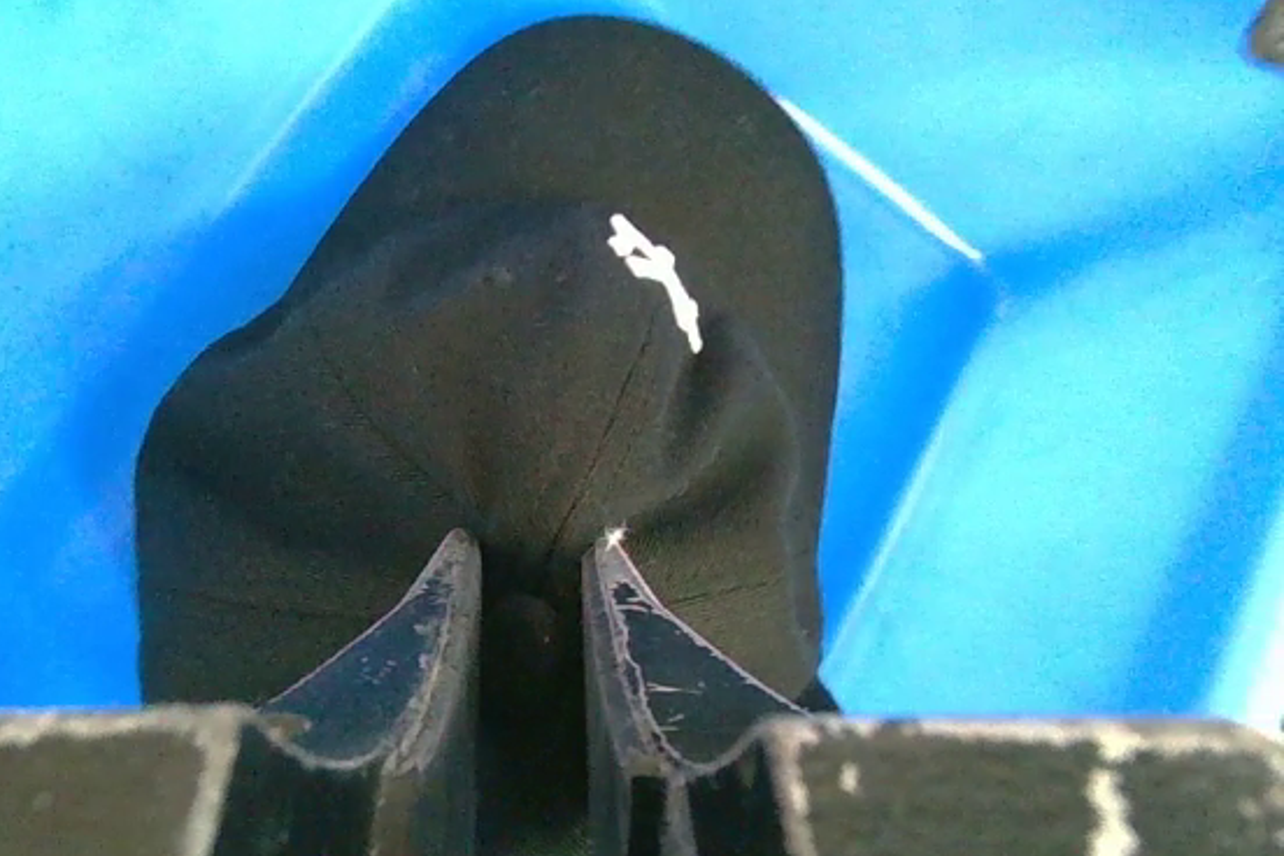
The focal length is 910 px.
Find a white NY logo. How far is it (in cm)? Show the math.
Pixel: (650, 264)
Edge pixels: (614, 215), (696, 319)
Span in the image = √((696 - 614)² + (319 - 215)²) = 132 px
Physical span ≈ 3.0 cm
Depth = focal length × physical span / span in the image = 910 × 3.0 / 132 = 20.7 cm
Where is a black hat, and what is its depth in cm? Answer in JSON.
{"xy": [557, 338], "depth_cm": 16.9}
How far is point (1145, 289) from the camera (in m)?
0.284
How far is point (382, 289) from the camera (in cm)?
18.1
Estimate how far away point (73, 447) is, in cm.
25.3
